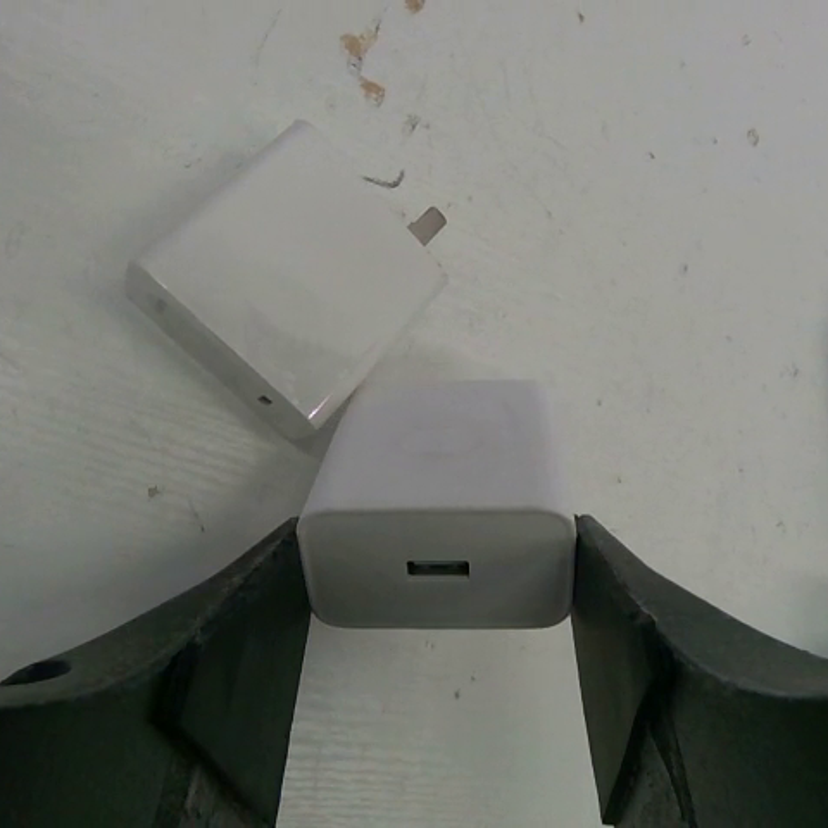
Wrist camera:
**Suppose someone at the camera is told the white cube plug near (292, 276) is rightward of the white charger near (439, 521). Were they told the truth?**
no

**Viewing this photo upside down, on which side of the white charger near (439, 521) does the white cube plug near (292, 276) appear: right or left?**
right

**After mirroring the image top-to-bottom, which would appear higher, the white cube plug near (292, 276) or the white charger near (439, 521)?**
the white charger

